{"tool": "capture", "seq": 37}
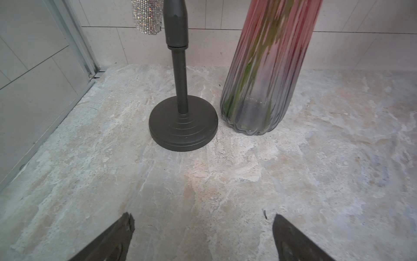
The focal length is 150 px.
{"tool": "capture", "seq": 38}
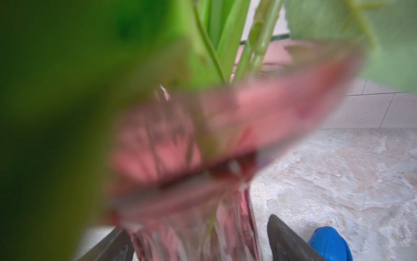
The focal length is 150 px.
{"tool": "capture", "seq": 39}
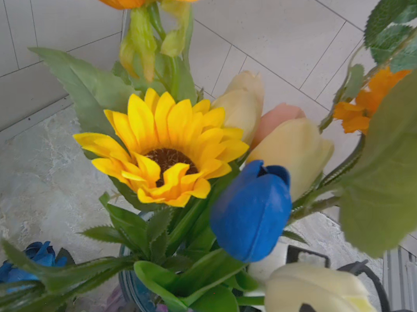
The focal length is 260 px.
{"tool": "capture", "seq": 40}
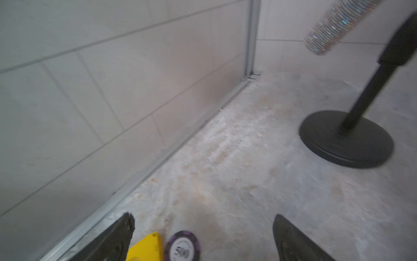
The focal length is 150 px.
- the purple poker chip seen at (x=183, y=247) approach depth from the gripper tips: 3 cm
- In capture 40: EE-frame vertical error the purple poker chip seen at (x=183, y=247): 9 cm down
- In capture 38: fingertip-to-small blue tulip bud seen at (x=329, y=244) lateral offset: 13 cm to the right
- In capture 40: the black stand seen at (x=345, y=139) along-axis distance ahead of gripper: 14 cm
